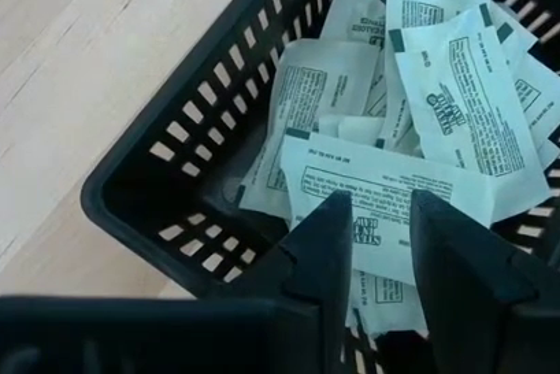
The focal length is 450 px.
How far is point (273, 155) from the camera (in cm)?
14.0
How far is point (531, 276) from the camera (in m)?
0.06
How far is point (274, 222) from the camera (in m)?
0.16
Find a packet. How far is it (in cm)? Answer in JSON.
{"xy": [468, 119], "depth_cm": 13.0}
